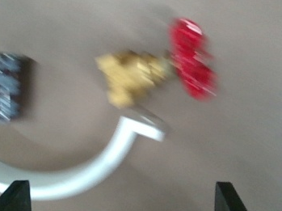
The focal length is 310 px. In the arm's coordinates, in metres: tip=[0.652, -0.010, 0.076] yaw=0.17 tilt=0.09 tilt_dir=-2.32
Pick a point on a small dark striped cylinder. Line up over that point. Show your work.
Small dark striped cylinder: pixel (2, 85)
Going straight down, the gripper lands at: (136, 145)
Gap right in the picture ≈ -0.091 m
Gap up in the picture ≈ 0.052 m
Picture right, in the arm's axes = (cos(yaw), sin(yaw)) = (cos(0.17), sin(0.17)) = (0.986, 0.169)
Picture up, in the arm's axes = (-sin(yaw), cos(yaw)) = (-0.169, 0.986)
Move = gap right × picture right + gap up × picture up = -0.091 × (0.986, 0.169) + 0.052 × (-0.169, 0.986) = (-0.099, 0.036) m
New position = tip + move = (0.652, -0.010) + (-0.099, 0.036) = (0.553, 0.026) m
Length of the move = √((-0.099)² + 0.036²) = 0.105 m
Already lined up (within 0.02 m)? 0.105 ≥ 0.02, so no
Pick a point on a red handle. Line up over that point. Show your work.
Red handle: pixel (191, 58)
Going straight down, the gripper lands at: (136, 145)
Gap right in the picture ≈ 0.037 m
Gap up in the picture ≈ 0.071 m
Picture right, in the arm's axes = (cos(yaw), sin(yaw)) = (cos(0.17), sin(0.17)) = (0.986, 0.169)
Picture up, in the arm's axes = (-sin(yaw), cos(yaw)) = (-0.169, 0.986)
Move = gap right × picture right + gap up × picture up = 0.037 × (0.986, 0.169) + 0.071 × (-0.169, 0.986) = (0.024, 0.076) m
New position = tip + move = (0.652, -0.010) + (0.024, 0.076) = (0.676, 0.066) m
Length of the move = √(0.024² + 0.076²) = 0.080 m
Already lined up (within 0.02 m)? 0.080 ≥ 0.02, so no
